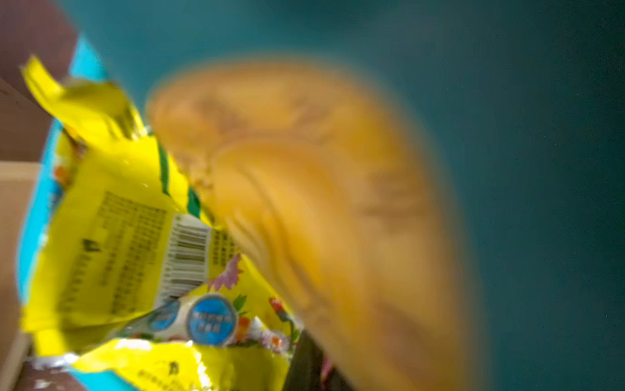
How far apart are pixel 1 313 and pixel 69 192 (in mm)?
275

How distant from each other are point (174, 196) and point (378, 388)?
9.0cm

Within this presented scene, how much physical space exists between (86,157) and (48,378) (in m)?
0.291

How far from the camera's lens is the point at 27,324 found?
9.2 cm

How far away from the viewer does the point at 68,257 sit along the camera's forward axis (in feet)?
0.323

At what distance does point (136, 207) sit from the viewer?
0.110 meters

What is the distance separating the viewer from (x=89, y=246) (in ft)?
0.334

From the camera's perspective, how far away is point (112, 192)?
10.7cm

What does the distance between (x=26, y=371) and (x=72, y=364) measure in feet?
0.946

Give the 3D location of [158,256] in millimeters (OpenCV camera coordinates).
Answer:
(-56, 20, 113)

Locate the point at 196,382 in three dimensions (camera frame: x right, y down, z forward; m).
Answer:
(-0.033, 0.050, 0.091)

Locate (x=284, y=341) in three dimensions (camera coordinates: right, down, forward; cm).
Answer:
(-0.9, 4.3, 10.0)

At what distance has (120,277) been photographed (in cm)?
10.5

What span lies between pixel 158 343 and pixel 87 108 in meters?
0.066

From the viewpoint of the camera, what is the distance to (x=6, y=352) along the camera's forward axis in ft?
0.894

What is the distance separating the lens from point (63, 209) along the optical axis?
0.098 meters

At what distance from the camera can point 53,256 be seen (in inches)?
3.79

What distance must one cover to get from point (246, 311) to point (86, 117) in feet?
0.238
